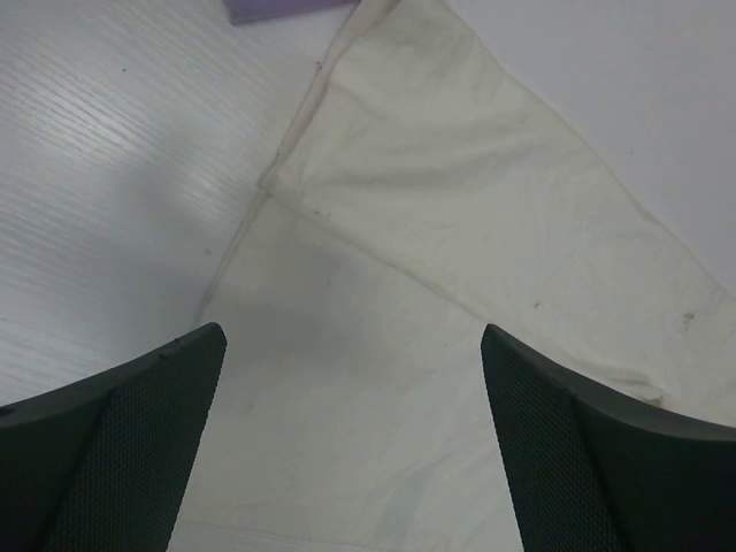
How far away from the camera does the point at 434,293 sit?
11.93 inches

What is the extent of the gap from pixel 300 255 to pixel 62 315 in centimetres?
12.2

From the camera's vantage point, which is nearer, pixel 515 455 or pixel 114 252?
pixel 515 455

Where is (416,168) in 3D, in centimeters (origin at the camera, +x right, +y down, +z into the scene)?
(3.0, -6.8, 27.6)

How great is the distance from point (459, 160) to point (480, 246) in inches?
2.40

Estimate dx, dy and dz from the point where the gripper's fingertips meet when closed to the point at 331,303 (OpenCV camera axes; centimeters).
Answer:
(-1.6, -0.3, 12.4)

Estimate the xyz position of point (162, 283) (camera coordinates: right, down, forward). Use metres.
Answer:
(-0.106, 0.002, 0.232)

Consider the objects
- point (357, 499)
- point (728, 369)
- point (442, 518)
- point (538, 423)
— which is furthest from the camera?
point (728, 369)

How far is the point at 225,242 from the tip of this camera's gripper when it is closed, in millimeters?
121

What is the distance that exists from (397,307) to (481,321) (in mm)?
71

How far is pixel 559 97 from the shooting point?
31.2cm

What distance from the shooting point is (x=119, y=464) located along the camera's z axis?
8.7cm

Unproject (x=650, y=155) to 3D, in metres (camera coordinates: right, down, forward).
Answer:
(0.229, -0.101, 0.363)

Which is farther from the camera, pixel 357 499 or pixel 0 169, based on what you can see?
pixel 357 499

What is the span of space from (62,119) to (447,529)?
373 mm

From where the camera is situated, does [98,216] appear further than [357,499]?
No

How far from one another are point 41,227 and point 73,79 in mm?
68

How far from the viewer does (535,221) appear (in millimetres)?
325

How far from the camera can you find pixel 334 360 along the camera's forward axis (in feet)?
0.929

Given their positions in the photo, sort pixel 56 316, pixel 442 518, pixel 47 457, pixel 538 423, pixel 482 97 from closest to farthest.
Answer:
pixel 47 457
pixel 538 423
pixel 56 316
pixel 482 97
pixel 442 518

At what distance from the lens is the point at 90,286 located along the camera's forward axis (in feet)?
0.718

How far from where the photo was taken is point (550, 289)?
1.135 ft

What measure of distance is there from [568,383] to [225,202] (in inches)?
7.64

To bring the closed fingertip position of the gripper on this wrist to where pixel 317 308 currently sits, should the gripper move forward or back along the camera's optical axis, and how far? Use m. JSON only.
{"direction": "forward", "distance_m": 0.122}

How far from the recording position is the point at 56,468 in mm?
70

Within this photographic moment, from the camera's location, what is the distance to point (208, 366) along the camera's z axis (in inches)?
5.34

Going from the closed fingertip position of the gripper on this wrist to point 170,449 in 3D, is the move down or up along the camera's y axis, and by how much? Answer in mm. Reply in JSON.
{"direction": "down", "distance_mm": 25}
